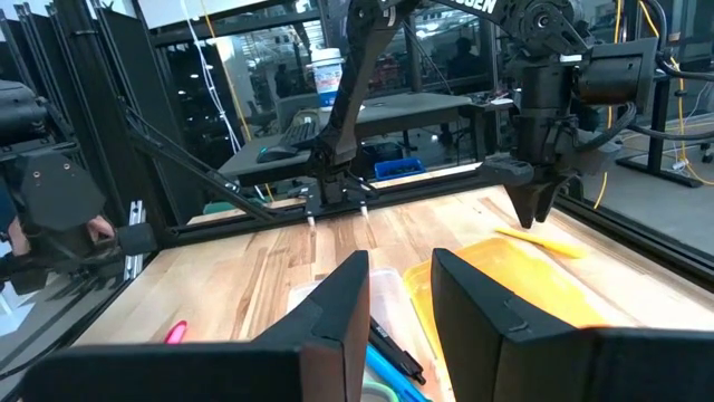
In terms of distance to the camera, between the point at (212, 91) and the point at (399, 121) the larger belongs to the point at (212, 91).
Seen from the camera, of the point at (183, 296) and the point at (495, 107) the further one is the point at (495, 107).
As far as I can tell, the point at (664, 314) is 344mm from the camera.
The estimated depth of the point at (444, 255) from the camera is 98mm.
The point at (337, 79) appears at a camera distance of 1311mm.
